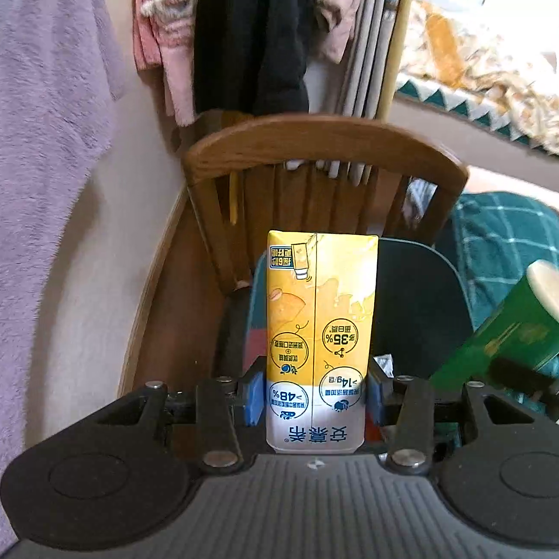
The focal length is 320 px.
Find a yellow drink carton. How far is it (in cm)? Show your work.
Position in the image: (320, 340)
Opposite edges: (267, 341), (369, 346)
Apparent span = √((369 − 267)² + (346 − 341)²) = 102 px
Actual span ≈ 3.6 cm
Distance = focal length × actual span / apparent span = 320 × 3.6 / 102 = 11.3 cm
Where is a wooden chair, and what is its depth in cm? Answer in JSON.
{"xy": [323, 146], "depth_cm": 43.9}
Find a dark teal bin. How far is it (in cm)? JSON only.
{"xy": [417, 310], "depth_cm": 39.0}
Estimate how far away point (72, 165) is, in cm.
35.3
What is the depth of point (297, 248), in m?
0.11
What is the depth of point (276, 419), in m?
0.11
